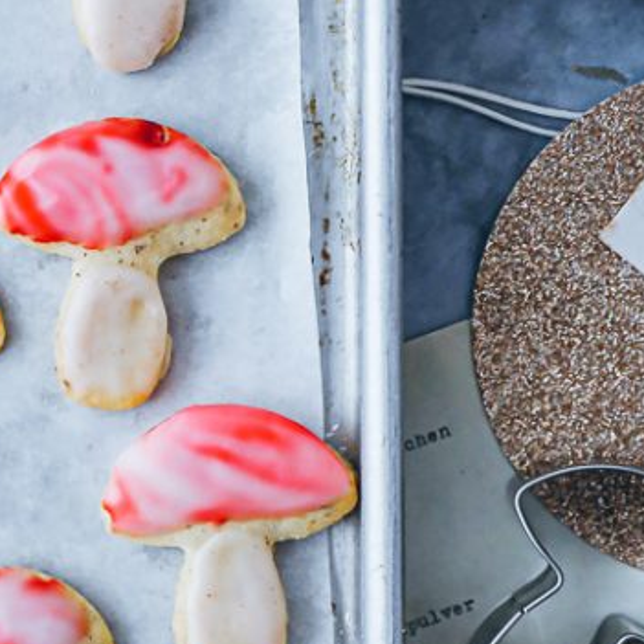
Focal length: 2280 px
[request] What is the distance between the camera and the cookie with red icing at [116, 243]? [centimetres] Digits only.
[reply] 41.5
